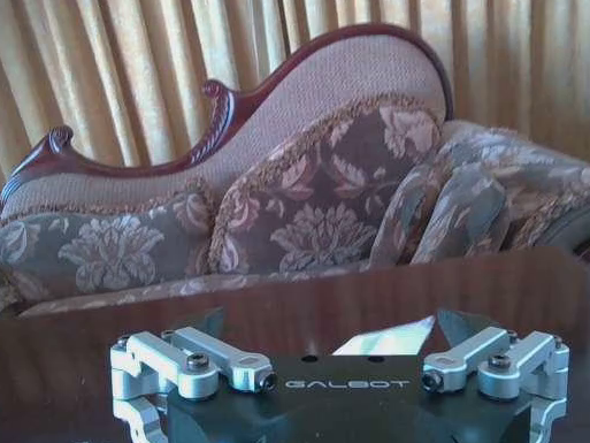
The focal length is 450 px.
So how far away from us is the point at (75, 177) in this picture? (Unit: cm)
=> 159.8 cm
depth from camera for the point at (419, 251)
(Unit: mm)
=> 955 mm
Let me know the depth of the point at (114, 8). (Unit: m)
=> 1.925 m
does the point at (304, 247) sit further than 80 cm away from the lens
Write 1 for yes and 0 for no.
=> 1
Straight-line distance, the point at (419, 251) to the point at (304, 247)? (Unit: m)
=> 0.451 m
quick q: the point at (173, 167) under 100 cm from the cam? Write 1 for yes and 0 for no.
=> 0
